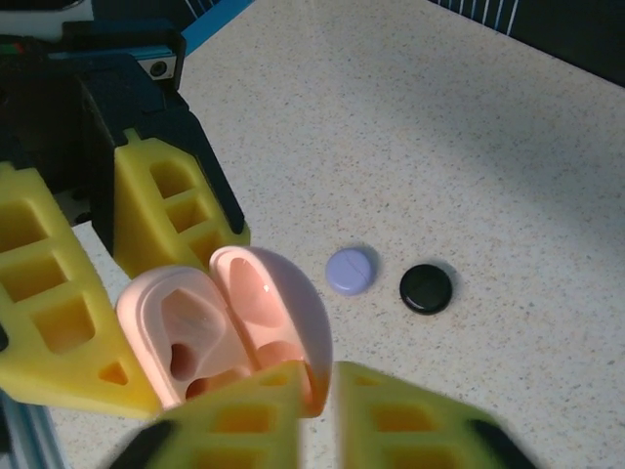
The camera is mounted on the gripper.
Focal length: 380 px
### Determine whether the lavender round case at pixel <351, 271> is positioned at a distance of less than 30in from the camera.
yep

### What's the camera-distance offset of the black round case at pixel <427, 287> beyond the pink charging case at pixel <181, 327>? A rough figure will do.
Close to 11in.

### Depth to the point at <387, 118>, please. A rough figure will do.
It's roughly 18in from the lens.

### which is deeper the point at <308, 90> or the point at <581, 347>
Farther: the point at <308, 90>

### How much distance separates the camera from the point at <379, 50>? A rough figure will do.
It's about 20in away.

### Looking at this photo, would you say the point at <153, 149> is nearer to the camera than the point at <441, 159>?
yep

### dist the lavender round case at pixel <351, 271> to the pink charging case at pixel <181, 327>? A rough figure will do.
The distance is about 12in.

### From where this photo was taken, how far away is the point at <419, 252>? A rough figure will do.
That's 15in.

